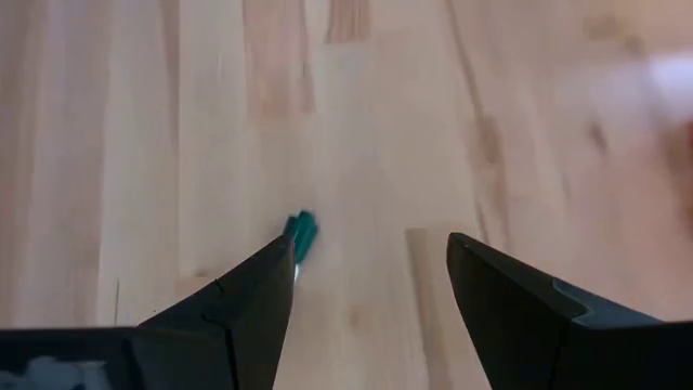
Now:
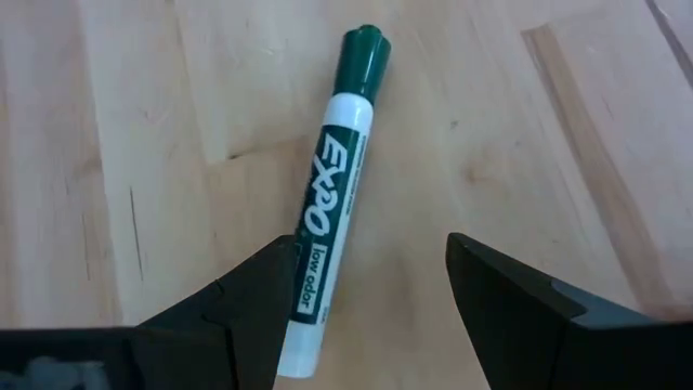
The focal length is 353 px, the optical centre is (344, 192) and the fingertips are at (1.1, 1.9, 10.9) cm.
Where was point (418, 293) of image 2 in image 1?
out of view
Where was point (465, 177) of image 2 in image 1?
[350, 319]
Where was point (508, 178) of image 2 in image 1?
[377, 326]
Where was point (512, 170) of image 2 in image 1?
[380, 321]
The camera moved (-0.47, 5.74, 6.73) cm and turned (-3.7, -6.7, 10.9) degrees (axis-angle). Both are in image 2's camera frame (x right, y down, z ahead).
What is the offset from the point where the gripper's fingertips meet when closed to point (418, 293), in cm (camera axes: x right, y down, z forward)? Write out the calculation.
Same point in image 1: out of view, so can't triangulate
Estimated depth: about 11.6 cm
Right of the camera = (x - centre x) * depth / focal length = (418 - 344) * 11.6 / 353 = 2.4 cm
Down from the camera = (y - centre y) * depth / focal length = (293 - 192) * 11.6 / 353 = 3.3 cm
From the fingertips = (right, down, depth) - fingertips = (2.4, 3.3, 11.6) - (1.1, 1.9, 10.9) = (1.3, 1.4, 0.7) cm
If I closed now, would that point be between the fingertips? maybe
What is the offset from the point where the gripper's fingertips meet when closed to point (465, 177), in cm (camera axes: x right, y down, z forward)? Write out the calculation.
Same point in image 1: (350, 319)
Lens distortion: small
With the camera's turn undone = (350, 319) rotated by (3.7, 6.7, -10.9) degrees = (412, 288)
Parallax in y = 288 - 177 = 111 px
Pixels from centre = 288 - 192 = 96 px
Depth = (focal length * move down - pixels from centre * move ahead) / parallax = (353 * 5.74 - 96 * 6.73) / 111 = (2026.22 - 646.08) / 111 = 1380.14 / 111 = 12.4 cm
Right of the camera = (x - centre x) * depth / focal length = (465 - 344) * 12.4 / 353 = 4.3 cm
Down from the camera = (y - centre y) * depth / focal length = (177 - 192) * 12.4 / 353 = -0.5 cm
From the fingertips = (right, down, depth) - fingertips = (4.3, -0.5, 12.4) - (1.1, 1.9, 10.9) = (3.2, -2.4, 1.5) cm
If I closed now, would that point be between the fingertips? no
